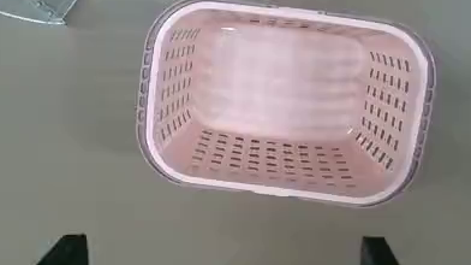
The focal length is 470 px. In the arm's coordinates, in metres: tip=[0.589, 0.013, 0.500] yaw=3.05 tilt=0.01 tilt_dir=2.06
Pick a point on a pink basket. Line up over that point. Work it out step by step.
Pink basket: pixel (172, 87)
Spot straight below the gripper: (250, 80)
Offset right in the image ≈ -0.089 m
Offset up in the image ≈ 0.005 m
Image right, in the arm's axes = (cos(yaw), sin(yaw)) = (cos(3.05), sin(3.05)) = (-0.996, 0.091)
Image up, in the arm's axes = (-sin(yaw), cos(yaw)) = (-0.091, -0.996)
Move = offset right × image right + offset up × image up = -0.089 × (-0.996, 0.091) + 0.005 × (-0.091, -0.996) = (0.088, -0.013) m
New position = tip + move = (0.589, 0.013) + (0.088, -0.013) = (0.677, 0.000) m
Length of the move = √(0.088² + (-0.013)²) = 0.089 m
Lined up before the move (within 0.02 m)? 0.089 ≥ 0.02, so no
